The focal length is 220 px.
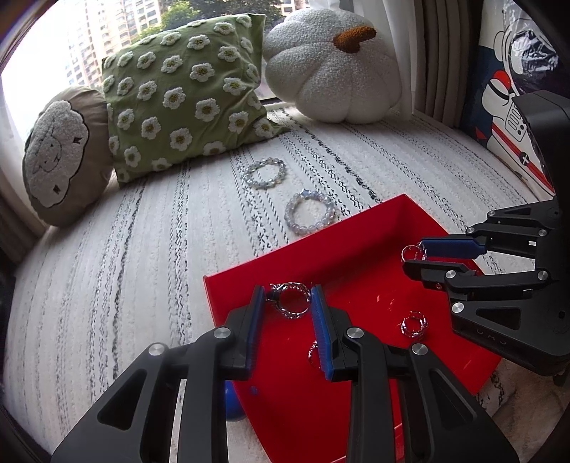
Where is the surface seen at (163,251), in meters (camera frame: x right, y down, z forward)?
(-0.158, 0.020, 0.256)

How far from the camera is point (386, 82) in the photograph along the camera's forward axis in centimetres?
35.3

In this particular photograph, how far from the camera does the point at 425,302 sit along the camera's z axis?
0.172 m

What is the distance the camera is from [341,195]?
28.4 centimetres

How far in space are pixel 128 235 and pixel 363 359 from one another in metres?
0.359

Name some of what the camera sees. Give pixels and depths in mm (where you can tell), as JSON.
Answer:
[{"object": "red tray", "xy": [356, 228], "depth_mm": 193}, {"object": "green flower cushion", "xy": [185, 89], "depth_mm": 317}, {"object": "blue ball", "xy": [235, 402]}, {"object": "sheep cushion", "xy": [61, 153]}, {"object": "twisted silver ring", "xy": [289, 301]}, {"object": "white pumpkin cushion", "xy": [331, 64], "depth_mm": 331}]

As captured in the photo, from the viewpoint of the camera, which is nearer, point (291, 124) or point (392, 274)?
point (392, 274)

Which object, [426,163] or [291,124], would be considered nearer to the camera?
[426,163]

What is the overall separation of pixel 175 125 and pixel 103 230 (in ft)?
0.804

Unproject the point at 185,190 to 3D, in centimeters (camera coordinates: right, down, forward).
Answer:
(-16.8, -8.0, 34.1)

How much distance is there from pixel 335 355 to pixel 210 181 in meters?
0.340

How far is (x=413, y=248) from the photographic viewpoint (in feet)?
0.530

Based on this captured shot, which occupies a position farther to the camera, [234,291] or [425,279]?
[234,291]

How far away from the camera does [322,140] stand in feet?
1.294

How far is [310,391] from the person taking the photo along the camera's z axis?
14.1 centimetres

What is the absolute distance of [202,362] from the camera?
0.059m

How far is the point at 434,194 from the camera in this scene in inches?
10.56

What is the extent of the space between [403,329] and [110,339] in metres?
0.313
